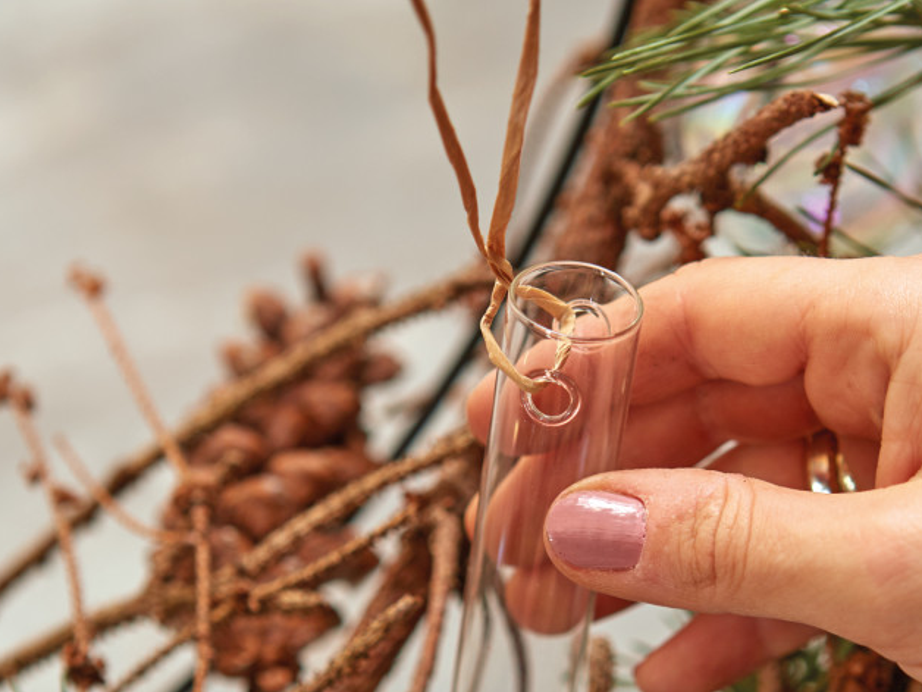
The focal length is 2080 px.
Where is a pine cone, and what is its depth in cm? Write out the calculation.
Location: (273, 487)
Endpoints: (225, 673), (320, 271)
Size in the image = √((320 − 225)² + (673 − 271)²) = 413 px
Physical size ≈ 8.6 cm
Depth = focal length × physical size / size in the image = 2080 × 8.6 / 413 = 43.3 cm
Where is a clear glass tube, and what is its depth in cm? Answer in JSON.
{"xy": [518, 564], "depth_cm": 33.6}
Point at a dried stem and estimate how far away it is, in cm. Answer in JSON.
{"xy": [215, 417], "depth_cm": 41.9}
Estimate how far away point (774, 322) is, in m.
0.330
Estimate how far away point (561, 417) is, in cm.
31.2
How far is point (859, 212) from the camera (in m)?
0.395
